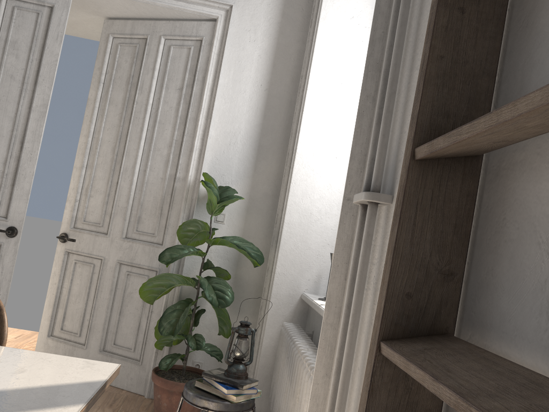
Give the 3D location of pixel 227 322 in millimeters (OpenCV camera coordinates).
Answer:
(-310, 743, 3140)

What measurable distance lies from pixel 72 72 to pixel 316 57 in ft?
138

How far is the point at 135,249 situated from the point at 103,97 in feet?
4.22

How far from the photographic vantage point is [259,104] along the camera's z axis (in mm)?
3566

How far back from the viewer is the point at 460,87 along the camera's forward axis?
0.64m

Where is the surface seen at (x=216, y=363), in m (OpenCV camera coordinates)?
(-0.42, 1.11, 3.43)

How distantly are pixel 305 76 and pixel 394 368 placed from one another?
293cm

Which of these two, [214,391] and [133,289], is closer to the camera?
[214,391]

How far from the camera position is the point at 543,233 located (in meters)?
0.50

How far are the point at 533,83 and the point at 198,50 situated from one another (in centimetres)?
336

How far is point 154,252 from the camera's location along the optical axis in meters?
3.50

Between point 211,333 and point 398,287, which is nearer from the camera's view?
point 398,287

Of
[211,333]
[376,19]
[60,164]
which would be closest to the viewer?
[376,19]

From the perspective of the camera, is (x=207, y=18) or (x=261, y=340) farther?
(x=207, y=18)

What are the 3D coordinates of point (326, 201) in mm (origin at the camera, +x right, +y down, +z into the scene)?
(352, -55, 3197)

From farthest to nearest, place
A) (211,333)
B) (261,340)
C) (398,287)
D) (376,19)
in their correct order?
(211,333)
(261,340)
(376,19)
(398,287)

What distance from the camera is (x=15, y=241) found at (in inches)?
133

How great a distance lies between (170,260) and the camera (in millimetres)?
2929

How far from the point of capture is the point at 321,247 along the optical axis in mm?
3177

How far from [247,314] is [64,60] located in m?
42.2

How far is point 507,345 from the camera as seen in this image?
0.53 m

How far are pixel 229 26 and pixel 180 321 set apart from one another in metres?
2.15

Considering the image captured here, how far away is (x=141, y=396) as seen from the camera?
337 cm
